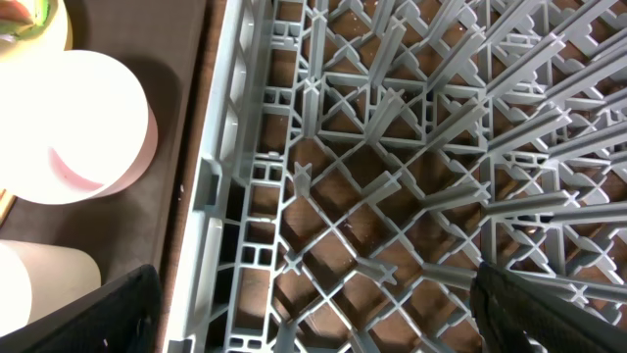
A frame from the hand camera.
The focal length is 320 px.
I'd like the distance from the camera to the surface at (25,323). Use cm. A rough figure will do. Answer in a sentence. Looking through the camera, the surface at (25,323) is about 17 centimeters away.
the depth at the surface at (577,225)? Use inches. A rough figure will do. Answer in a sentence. Measured from the camera, the surface at (577,225) is 10 inches away.
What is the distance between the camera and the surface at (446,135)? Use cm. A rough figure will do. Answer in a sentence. The range from the camera to the surface at (446,135) is 24 centimeters.
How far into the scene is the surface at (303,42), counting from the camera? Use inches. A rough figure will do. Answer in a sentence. From the lens, the surface at (303,42) is about 11 inches away.
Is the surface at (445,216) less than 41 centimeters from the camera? Yes
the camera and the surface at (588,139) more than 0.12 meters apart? Yes
